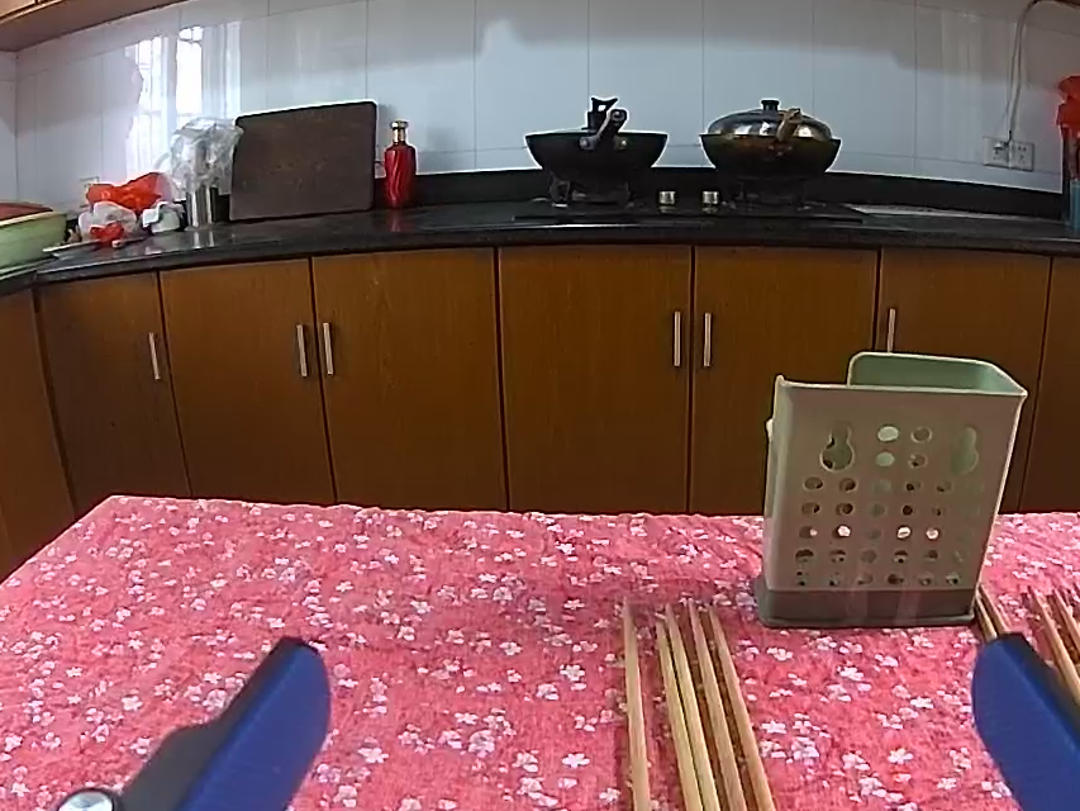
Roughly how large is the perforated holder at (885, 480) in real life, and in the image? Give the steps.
Real span ≈ 14.9 cm
Edges: (881, 625), (900, 355)
Span in the image = √((900 - 881)² + (625 - 355)²) = 271 px
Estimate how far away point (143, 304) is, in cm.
135.8
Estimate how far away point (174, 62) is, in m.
1.69
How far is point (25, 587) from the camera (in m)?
0.39
